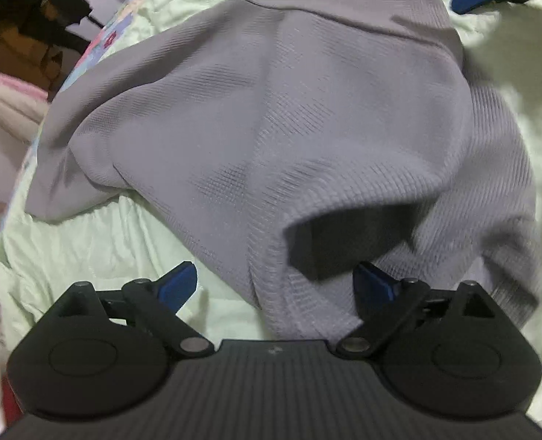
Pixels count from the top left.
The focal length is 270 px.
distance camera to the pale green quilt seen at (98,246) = 10 in.
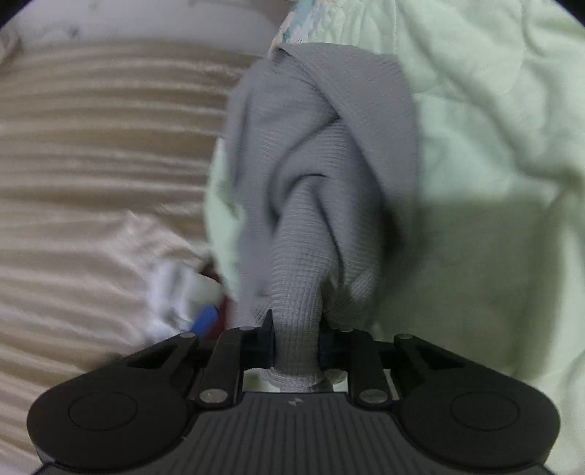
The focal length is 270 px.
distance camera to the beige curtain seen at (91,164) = 34 in.
